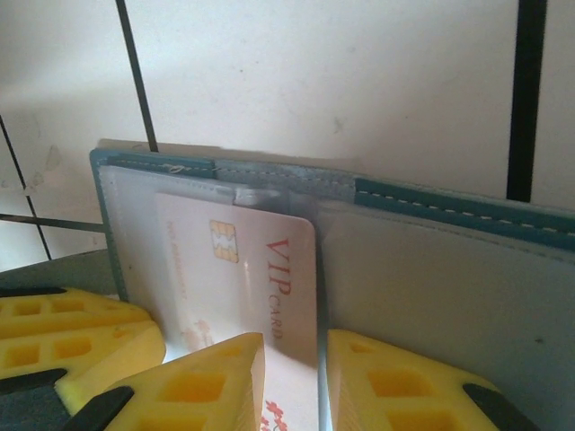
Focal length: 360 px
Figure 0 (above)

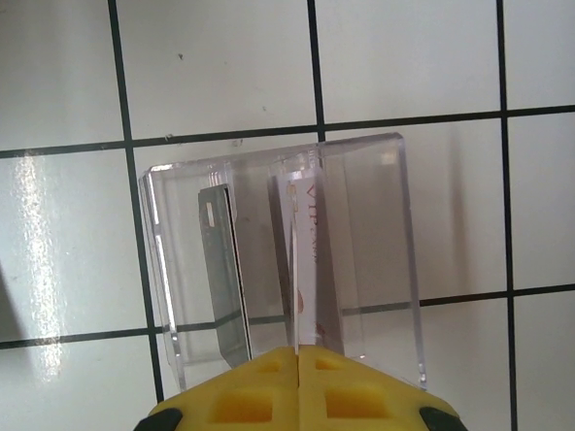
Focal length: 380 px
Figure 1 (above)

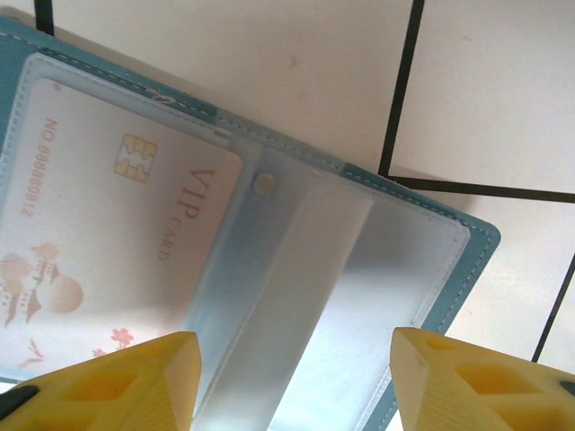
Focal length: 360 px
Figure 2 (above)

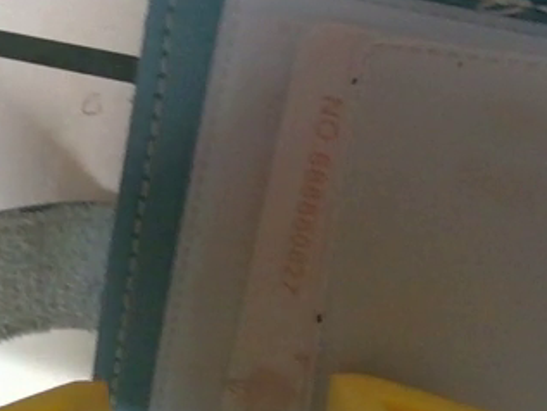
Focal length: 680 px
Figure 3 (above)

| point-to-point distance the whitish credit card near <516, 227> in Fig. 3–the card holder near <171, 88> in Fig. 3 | 4.7 cm |
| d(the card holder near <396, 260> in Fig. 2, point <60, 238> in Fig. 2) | 10.5 cm |
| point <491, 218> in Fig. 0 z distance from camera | 6.7 cm |
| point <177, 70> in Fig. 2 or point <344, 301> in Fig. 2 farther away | point <344, 301> in Fig. 2 |
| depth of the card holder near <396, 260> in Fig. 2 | 12.3 cm |
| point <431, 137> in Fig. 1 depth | 20.6 cm |
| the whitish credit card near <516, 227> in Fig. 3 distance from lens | 8.5 cm |
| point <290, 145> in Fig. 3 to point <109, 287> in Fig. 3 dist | 3.6 cm |
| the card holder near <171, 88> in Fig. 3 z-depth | 9.1 cm |
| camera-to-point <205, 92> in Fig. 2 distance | 10.1 cm |
